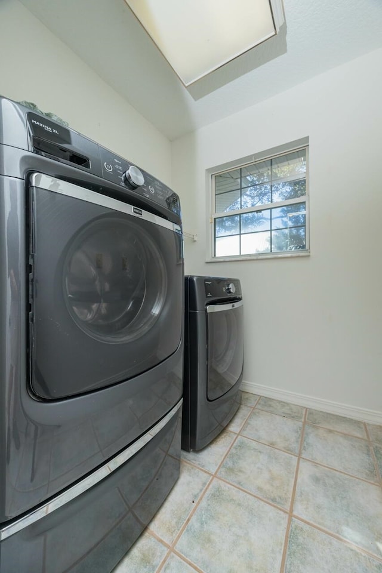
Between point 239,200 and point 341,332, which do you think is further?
point 239,200

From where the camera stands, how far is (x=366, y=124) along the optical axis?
1414mm

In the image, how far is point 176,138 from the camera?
222 centimetres

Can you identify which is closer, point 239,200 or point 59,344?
point 59,344

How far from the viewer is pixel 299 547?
0.74 metres

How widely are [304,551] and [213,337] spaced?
2.61ft

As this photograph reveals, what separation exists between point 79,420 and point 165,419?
381 millimetres

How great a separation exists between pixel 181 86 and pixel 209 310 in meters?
1.73

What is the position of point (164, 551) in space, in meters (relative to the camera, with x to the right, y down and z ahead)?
(-0.09, 0.89, 0.72)

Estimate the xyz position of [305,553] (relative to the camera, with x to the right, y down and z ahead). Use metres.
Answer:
(0.39, 0.90, 0.72)

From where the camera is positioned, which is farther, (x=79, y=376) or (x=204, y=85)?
(x=204, y=85)

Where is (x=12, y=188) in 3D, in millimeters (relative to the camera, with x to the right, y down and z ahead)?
(-340, -187, 411)

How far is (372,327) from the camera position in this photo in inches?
55.4

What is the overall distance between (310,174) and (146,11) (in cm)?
133

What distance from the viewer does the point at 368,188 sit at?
4.62 ft

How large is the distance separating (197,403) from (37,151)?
1111 millimetres

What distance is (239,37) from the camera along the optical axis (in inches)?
46.2

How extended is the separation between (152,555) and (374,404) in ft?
4.95

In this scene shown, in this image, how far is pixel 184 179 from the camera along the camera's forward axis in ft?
7.16

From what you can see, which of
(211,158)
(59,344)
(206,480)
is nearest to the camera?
(59,344)

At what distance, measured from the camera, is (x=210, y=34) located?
45.7 inches

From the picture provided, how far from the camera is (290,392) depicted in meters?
1.67

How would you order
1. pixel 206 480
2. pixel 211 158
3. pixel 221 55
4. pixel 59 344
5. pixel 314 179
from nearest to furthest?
pixel 59 344
pixel 206 480
pixel 221 55
pixel 314 179
pixel 211 158
